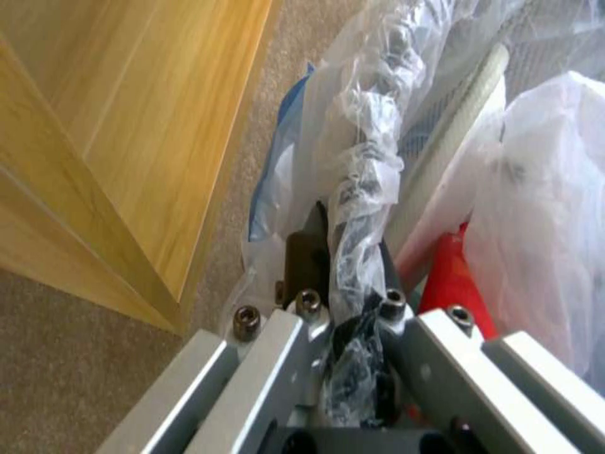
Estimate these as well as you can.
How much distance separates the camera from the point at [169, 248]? 0.302 m
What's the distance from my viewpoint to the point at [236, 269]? 0.406 m
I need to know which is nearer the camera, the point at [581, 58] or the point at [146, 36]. the point at [581, 58]
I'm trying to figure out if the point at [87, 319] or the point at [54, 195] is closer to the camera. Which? the point at [54, 195]
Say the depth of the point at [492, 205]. 0.109 m
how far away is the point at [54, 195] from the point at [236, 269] 0.317 m
